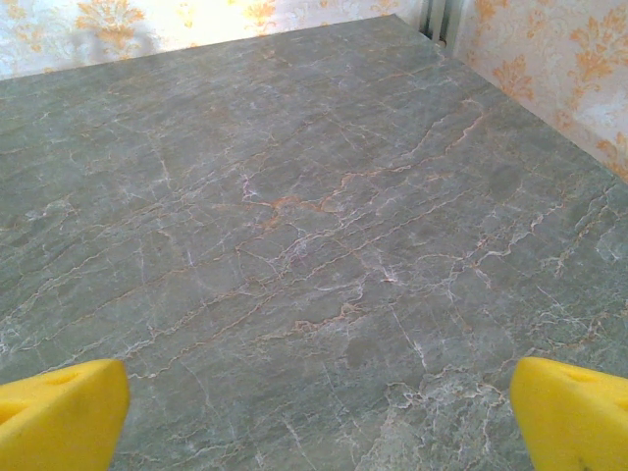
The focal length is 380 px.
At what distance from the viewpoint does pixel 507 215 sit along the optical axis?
22.0 centimetres

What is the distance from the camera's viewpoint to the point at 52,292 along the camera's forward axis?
0.639 ft

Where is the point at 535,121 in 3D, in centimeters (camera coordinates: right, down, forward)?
(16.2, -8.3, 28.4)

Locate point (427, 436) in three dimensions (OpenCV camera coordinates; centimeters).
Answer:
(4.2, 7.7, 14.4)

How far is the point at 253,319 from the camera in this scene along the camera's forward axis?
18.1 centimetres

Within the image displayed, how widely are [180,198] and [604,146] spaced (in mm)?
332

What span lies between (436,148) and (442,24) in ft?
0.856

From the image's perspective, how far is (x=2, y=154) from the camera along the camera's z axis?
279 millimetres

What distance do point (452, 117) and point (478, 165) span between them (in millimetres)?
59

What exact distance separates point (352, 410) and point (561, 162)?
21.2cm

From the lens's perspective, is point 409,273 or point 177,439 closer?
point 177,439

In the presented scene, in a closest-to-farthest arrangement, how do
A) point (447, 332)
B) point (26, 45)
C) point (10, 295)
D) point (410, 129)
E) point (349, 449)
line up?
point (349, 449)
point (447, 332)
point (10, 295)
point (410, 129)
point (26, 45)

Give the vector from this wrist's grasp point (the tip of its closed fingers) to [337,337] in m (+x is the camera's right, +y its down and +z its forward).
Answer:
(0.008, 0.012, 0.080)

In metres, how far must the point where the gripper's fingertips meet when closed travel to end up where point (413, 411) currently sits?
0.077

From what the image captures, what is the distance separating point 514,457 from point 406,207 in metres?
0.133

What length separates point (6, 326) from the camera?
18.3cm

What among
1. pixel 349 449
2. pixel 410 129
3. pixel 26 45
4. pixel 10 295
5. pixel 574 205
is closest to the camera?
pixel 349 449

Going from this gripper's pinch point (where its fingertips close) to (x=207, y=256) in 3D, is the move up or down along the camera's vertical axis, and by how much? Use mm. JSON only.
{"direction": "up", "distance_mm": 22}

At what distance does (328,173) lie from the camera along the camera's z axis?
251 mm

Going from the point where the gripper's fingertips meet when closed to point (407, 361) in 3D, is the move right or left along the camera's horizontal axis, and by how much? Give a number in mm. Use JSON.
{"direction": "right", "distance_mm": 38}

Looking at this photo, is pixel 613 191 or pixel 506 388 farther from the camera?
pixel 613 191

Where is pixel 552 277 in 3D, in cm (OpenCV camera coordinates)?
(11.8, 2.2, 19.1)

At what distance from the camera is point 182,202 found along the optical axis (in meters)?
0.237

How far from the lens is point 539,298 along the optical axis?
183 mm

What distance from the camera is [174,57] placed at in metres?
0.381

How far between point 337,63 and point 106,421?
34.8cm

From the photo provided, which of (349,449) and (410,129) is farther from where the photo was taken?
(410,129)
